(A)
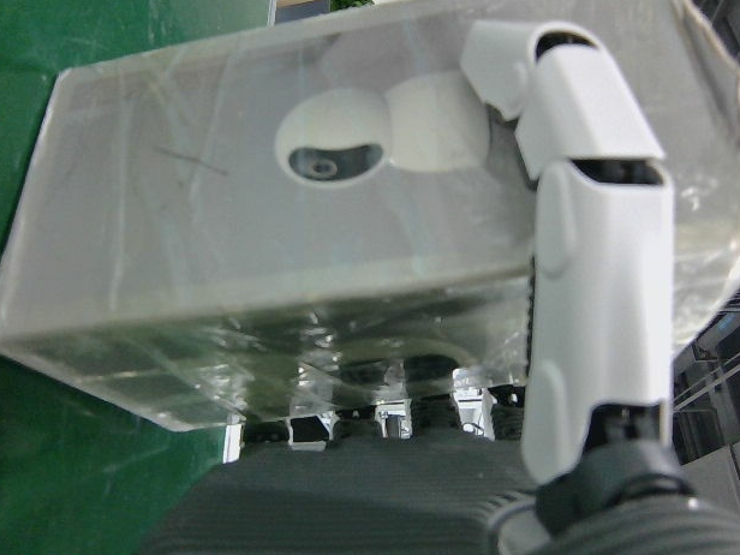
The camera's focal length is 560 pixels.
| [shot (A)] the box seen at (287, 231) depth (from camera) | 4.5 inches |
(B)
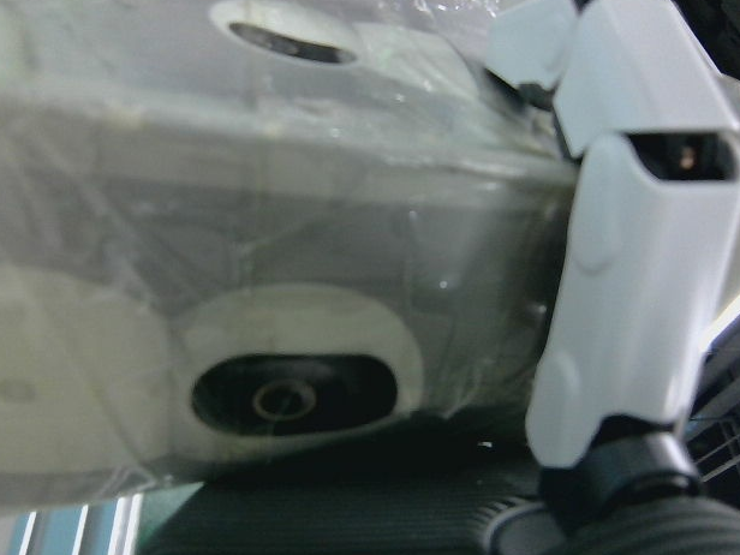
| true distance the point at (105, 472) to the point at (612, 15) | 4.7 inches |
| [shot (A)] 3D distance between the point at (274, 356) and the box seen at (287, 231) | 1.4 inches |
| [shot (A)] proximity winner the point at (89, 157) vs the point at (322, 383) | The point at (89, 157) |
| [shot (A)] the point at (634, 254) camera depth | 3.0 inches |
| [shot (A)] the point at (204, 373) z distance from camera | 5.6 inches |
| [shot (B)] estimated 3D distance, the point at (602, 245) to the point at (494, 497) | 1.6 inches |
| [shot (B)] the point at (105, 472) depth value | 4.2 inches |
